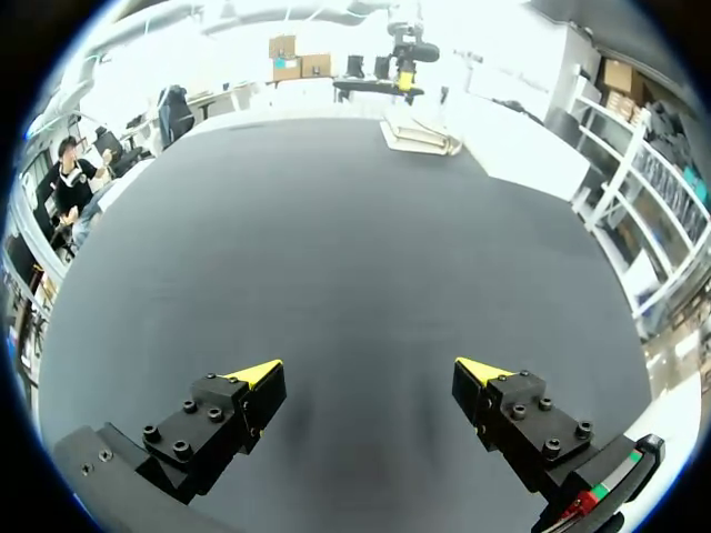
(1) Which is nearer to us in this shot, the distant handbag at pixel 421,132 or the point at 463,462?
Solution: Comparing the distant handbag at pixel 421,132 with the point at 463,462, the nearer to the camera is the point at 463,462.
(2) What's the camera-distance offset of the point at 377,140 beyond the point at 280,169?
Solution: Measured from the camera, the point at 377,140 sits behind the point at 280,169 by 11.1 cm.
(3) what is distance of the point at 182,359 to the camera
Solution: The point at 182,359 appears at a camera distance of 17.0 cm.
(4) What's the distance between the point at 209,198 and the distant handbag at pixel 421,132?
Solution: The real-world distance between the point at 209,198 and the distant handbag at pixel 421,132 is approximately 45.6 cm.
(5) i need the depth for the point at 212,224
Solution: From the viewpoint of this photo, the point at 212,224 is 28.1 cm away.
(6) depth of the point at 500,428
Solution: From the viewpoint of this photo, the point at 500,428 is 5.9 cm away.
